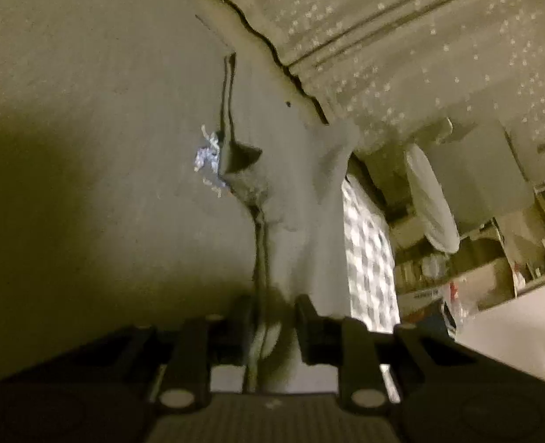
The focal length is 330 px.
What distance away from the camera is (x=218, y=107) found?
18.2cm

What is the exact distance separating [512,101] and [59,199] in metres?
2.216

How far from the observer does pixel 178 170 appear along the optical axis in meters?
0.141

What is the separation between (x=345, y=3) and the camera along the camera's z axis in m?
1.372

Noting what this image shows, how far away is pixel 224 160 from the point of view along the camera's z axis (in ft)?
0.550

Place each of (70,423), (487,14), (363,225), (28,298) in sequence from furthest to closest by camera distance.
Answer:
(487,14), (363,225), (28,298), (70,423)

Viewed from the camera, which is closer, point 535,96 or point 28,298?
point 28,298

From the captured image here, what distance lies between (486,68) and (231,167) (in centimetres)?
195.9

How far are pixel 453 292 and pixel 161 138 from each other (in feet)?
5.863

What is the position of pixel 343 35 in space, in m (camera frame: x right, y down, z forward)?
(0.364, -0.960, 1.470)

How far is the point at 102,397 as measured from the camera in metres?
0.055

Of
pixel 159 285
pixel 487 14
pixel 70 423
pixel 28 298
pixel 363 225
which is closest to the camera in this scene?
pixel 70 423

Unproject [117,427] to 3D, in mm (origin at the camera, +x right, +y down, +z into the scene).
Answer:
(-29, 39, 48)

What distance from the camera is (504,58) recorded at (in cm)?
135.3

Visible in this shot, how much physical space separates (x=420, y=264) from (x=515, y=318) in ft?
2.271

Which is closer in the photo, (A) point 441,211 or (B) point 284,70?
(A) point 441,211

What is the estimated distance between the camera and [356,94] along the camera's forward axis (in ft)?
5.520

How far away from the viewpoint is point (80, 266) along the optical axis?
0.088 m

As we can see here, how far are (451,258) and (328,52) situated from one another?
134.0 centimetres

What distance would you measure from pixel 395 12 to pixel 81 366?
5.913ft

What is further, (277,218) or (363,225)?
(363,225)

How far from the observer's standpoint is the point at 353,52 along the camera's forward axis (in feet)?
4.988

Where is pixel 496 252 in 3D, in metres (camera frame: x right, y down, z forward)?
(1.239, 0.166, 1.508)
